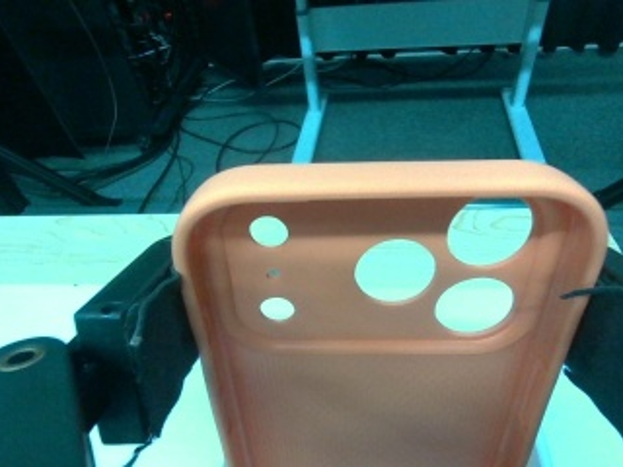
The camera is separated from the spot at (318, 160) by 4.9 feet.
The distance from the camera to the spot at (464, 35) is 4.7 feet.
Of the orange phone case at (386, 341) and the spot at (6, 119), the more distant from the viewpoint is the spot at (6, 119).
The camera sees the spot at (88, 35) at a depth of 4.1 feet.
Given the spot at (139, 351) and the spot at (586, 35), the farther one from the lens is the spot at (586, 35).
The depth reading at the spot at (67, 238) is 1.3 feet.
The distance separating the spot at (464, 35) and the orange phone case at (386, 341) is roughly 5.2 feet.
